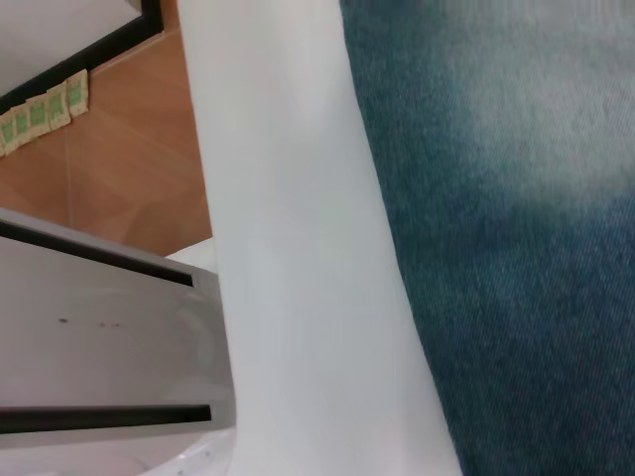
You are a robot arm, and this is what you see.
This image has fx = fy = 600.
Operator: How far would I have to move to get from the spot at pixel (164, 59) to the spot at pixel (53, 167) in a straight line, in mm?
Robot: 371
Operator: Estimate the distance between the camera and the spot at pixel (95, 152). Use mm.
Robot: 1373
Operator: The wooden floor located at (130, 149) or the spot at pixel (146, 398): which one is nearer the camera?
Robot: spot at pixel (146, 398)
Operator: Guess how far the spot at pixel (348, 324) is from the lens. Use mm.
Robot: 237
